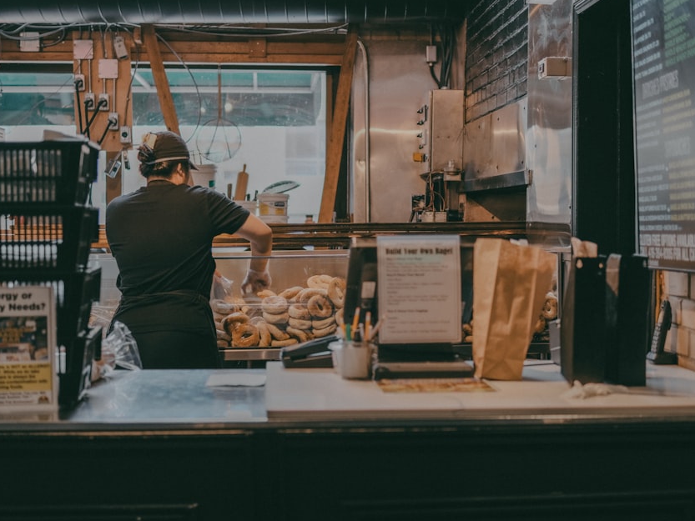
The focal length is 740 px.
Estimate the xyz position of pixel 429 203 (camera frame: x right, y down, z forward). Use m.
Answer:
(0.68, -0.47, 6.21)

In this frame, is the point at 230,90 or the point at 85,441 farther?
the point at 230,90

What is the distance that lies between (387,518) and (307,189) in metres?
5.49

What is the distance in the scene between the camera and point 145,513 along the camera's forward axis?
5.16 ft

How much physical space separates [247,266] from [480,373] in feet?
6.06

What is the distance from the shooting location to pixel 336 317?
341 cm

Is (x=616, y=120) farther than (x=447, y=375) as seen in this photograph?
Yes

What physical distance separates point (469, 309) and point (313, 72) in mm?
5065

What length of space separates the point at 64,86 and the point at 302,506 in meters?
5.77

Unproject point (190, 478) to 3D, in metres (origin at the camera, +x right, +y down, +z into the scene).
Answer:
(-0.33, 0.46, 1.58)

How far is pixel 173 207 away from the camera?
294 cm

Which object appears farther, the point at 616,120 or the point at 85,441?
the point at 616,120

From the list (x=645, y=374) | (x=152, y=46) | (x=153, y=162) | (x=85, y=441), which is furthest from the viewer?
(x=152, y=46)

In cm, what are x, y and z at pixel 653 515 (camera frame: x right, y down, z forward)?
(68, 57, 166)

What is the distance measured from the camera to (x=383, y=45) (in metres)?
6.39

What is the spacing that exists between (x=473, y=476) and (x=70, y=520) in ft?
2.85

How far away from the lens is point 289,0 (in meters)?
5.16

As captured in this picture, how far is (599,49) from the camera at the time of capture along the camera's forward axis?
10.1ft

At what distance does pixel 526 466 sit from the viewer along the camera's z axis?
1621 millimetres

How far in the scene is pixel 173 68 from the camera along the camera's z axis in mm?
6427

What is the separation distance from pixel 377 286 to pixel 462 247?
0.26m

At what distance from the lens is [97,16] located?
5210 mm

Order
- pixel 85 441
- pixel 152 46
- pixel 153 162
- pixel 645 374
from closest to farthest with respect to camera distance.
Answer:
1. pixel 85 441
2. pixel 645 374
3. pixel 153 162
4. pixel 152 46
